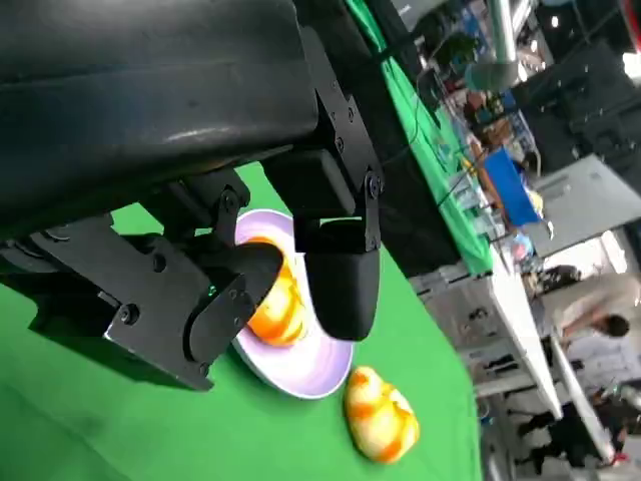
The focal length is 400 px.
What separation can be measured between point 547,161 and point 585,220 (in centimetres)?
114.5

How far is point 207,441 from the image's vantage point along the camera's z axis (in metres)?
0.277

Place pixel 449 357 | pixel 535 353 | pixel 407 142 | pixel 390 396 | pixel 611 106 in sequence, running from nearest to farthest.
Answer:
pixel 390 396 → pixel 449 357 → pixel 407 142 → pixel 535 353 → pixel 611 106

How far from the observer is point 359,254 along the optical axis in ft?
0.448

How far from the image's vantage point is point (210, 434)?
282mm

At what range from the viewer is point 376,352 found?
1.770 feet

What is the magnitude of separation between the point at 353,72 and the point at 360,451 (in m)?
0.866

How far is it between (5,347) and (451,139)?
154.1 centimetres

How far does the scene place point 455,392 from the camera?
0.730 m

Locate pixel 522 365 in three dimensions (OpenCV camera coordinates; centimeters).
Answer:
(74.9, 47.2, 149.5)

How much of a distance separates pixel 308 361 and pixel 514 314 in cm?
139.5

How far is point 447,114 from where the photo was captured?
5.593 ft

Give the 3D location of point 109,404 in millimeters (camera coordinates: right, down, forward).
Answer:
(-131, 98, 236)

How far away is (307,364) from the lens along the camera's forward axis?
397 mm

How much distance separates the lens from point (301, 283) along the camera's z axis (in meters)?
0.450

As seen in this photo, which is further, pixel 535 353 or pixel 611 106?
pixel 611 106

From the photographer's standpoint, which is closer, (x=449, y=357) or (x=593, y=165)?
(x=449, y=357)

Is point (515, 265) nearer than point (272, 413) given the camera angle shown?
No

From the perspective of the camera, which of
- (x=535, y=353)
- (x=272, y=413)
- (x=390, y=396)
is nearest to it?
(x=272, y=413)

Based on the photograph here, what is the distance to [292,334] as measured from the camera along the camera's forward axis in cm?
35.7

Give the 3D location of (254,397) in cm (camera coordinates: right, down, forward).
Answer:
(-6.0, 13.1, 33.1)

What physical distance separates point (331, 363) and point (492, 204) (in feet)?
3.379

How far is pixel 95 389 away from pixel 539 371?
5.531 feet
